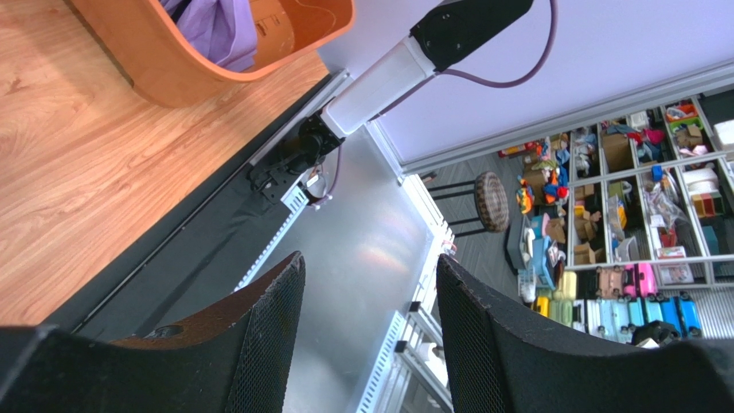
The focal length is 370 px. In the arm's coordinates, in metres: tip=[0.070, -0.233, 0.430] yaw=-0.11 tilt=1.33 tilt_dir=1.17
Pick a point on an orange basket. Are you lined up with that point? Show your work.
Orange basket: at (172, 77)
Going straight down, the gripper lands at: (78, 302)
Gap right in the image ≈ 0.015 m
Gap up in the image ≈ 0.258 m
Image right, in the arm's axes = (cos(yaw), sin(yaw)) = (cos(-0.11), sin(-0.11)) = (0.994, -0.110)
Image up, in the arm's axes = (-sin(yaw), cos(yaw)) = (0.110, 0.994)
Move = gap right · image right + gap up · image up = 0.015 · (0.994, -0.110) + 0.258 · (0.110, 0.994) = (0.043, 0.255) m
New position = tip + move = (0.070, -0.233) + (0.043, 0.255) = (0.113, 0.022) m
Distance to move = √(0.043² + 0.255²) = 0.259 m
Lined up (within 0.02 m)? 0.259 ≥ 0.02, so no
